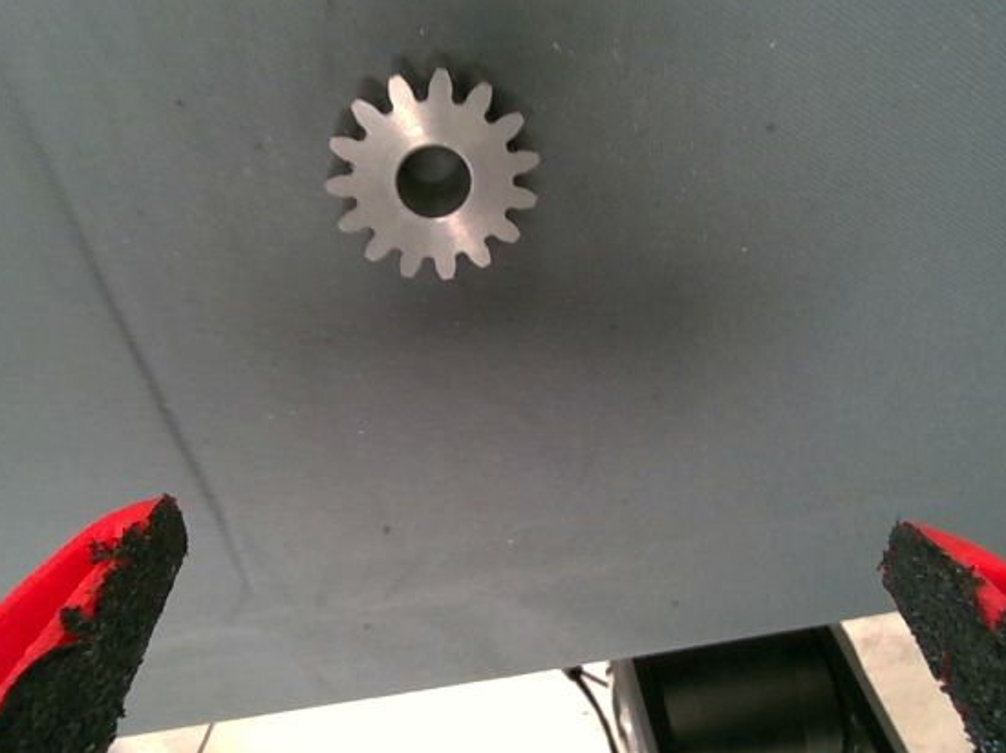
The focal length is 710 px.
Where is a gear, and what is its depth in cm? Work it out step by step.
Location: (416, 123)
Endpoints: (364, 101), (489, 236)
Size in the image = √((489 − 364)² + (236 − 101)²) = 184 px
True size ≈ 3.6 cm
Depth = focal length × true size / size in the image = 710 × 3.6 / 184 = 13.9 cm
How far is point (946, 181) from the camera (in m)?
0.173
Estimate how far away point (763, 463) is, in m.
0.217
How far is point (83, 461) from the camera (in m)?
0.197
